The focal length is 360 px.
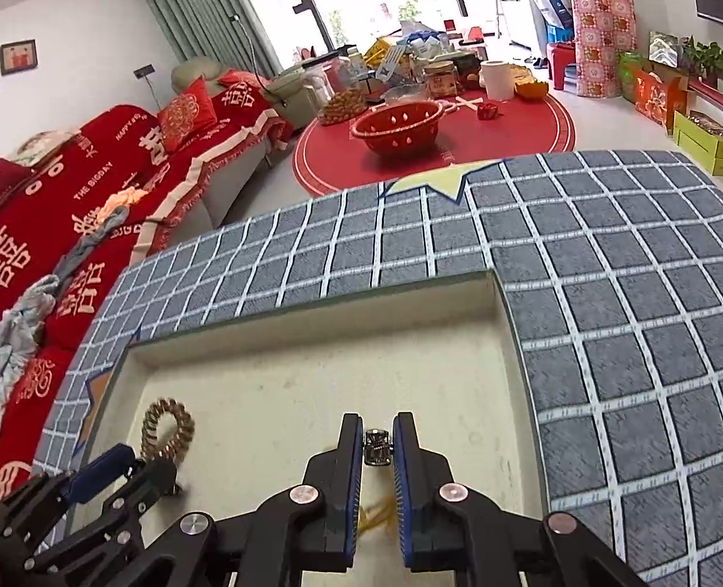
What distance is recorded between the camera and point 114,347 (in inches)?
13.16

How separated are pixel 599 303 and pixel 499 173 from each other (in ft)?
0.556

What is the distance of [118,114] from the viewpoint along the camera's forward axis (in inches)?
63.28

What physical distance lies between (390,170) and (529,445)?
581mm

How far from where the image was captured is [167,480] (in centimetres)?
15.7

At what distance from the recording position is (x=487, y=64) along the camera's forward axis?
2.342 feet

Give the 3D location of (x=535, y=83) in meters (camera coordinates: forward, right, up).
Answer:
(0.666, 0.398, 0.510)

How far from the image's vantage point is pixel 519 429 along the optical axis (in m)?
0.144

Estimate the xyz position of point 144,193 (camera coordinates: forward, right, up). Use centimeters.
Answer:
(126.7, -90.6, 44.5)

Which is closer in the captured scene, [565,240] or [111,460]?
[111,460]

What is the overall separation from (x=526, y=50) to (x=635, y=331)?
4.020 meters

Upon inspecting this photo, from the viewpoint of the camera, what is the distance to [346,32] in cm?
356.1

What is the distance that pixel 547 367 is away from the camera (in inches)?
6.42

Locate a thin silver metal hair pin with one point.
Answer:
(377, 447)

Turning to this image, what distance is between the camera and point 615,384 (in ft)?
0.464

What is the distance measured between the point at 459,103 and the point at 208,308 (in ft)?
2.688

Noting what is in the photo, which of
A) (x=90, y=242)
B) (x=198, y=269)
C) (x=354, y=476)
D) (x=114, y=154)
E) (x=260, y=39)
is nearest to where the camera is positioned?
(x=354, y=476)

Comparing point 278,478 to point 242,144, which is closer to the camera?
point 278,478
